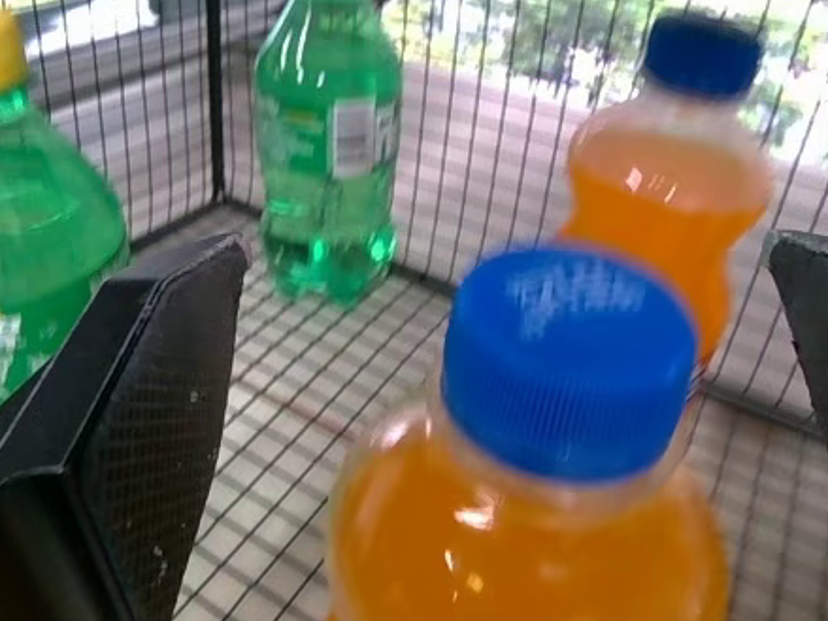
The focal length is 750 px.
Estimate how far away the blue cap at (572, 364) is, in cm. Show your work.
True size: about 3.2 cm
Opposite edges: (445, 335), (688, 392)
Apparent size = sqrt((688 - 445)^2 + (392 - 335)^2) = 250 px
Distance from the camera = focal length * true size / apparent size = 750 * 3.2 / 250 = 9.6 cm
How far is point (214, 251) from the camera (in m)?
0.092
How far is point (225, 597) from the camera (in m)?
0.224
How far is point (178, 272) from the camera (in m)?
0.081
